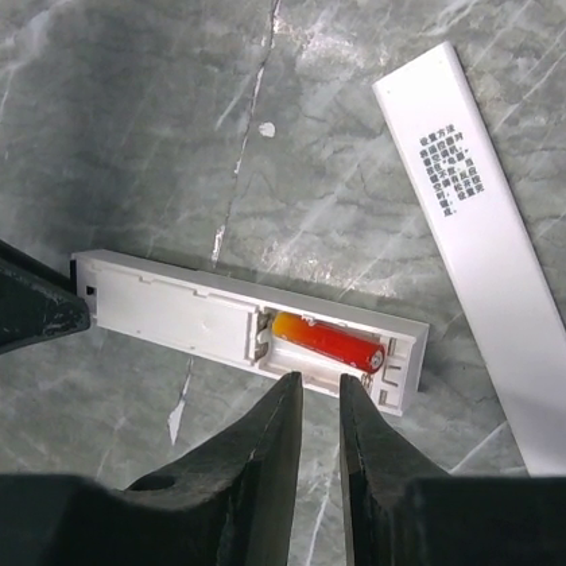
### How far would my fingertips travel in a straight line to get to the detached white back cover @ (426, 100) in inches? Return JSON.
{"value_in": 3.9}

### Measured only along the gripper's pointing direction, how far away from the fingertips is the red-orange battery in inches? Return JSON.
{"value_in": 1.2}

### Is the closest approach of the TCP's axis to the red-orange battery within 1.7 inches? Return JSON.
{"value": true}

